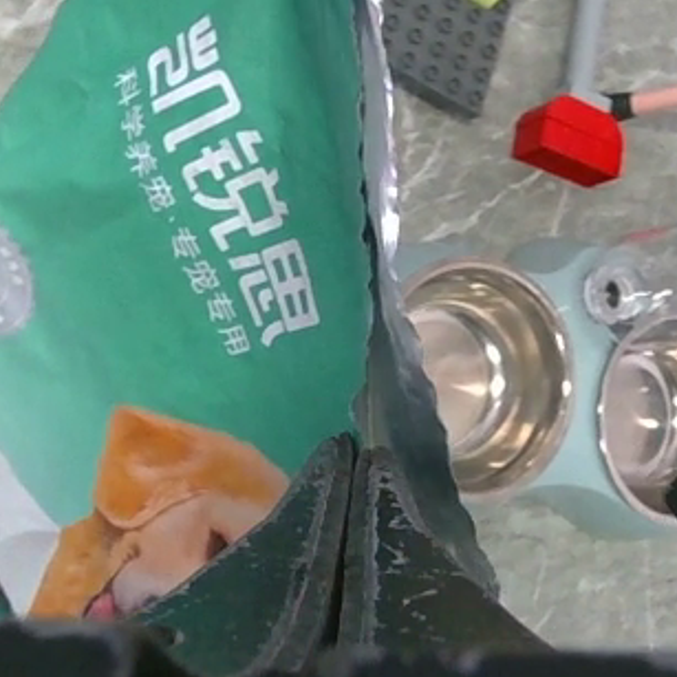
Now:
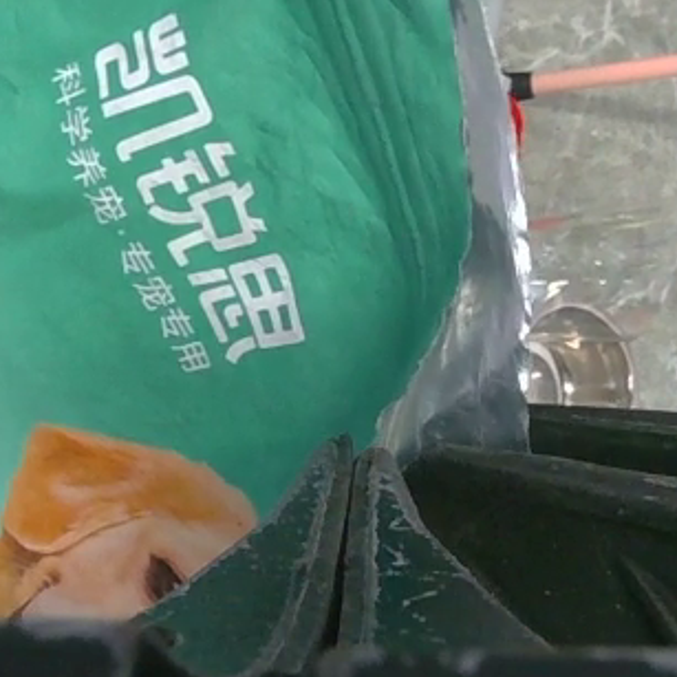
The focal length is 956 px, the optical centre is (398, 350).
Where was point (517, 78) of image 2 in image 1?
[617, 99]
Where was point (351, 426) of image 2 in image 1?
moved
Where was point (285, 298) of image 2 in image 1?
moved
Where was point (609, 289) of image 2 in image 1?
out of view
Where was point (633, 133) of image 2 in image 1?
out of view
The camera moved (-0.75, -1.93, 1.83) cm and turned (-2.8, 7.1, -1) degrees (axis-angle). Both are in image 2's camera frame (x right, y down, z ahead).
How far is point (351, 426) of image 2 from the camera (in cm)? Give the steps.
In image 1: it moved, so can't triangulate
Depth by eye ≈ 16.0 cm
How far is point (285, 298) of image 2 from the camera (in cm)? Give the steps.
In image 1: it moved, so can't triangulate
Depth by eye ≈ 15.9 cm
